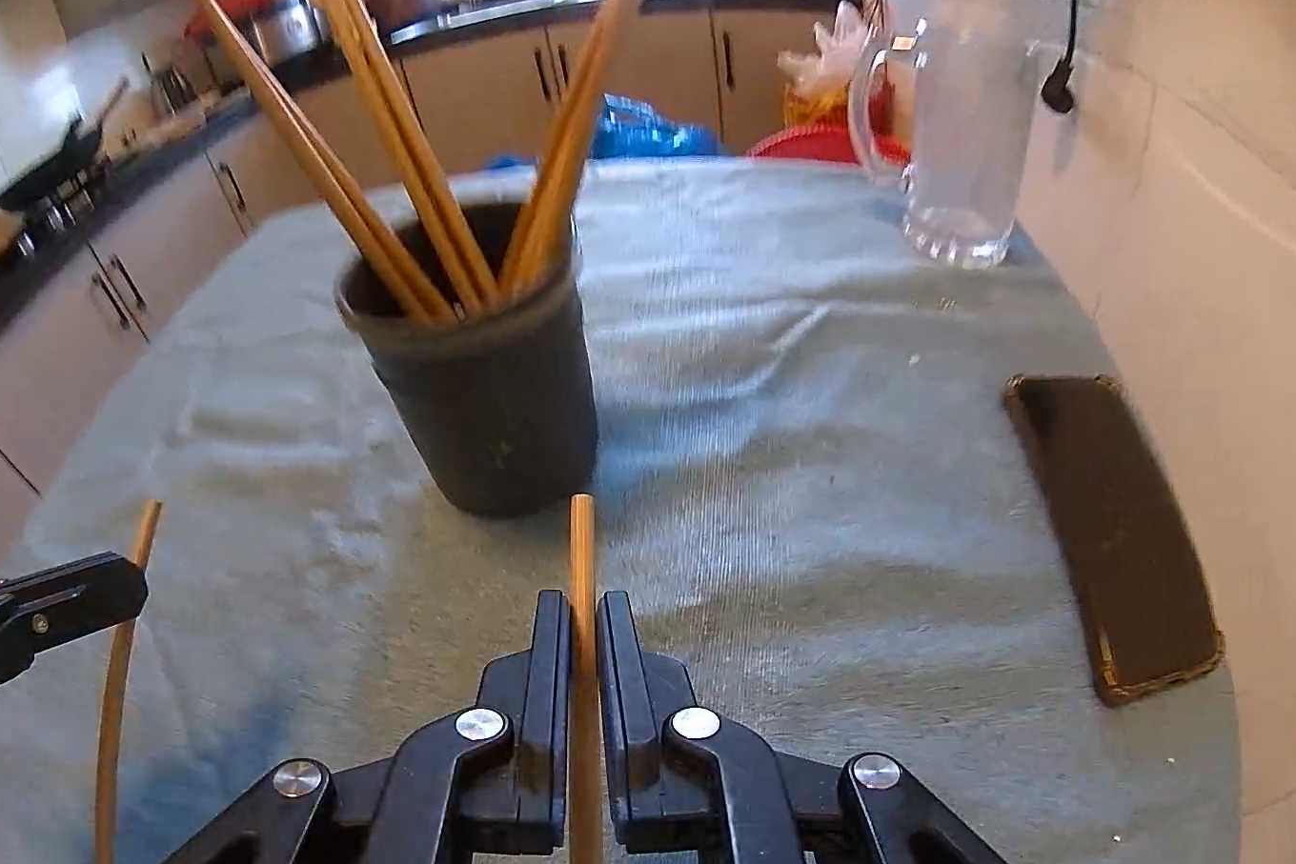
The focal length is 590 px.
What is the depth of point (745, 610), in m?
0.19
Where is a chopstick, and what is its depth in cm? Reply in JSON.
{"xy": [374, 238], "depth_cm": 18.4}
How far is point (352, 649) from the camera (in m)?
0.21
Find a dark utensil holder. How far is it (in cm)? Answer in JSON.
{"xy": [490, 393], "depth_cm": 18.2}
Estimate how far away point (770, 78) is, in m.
1.05
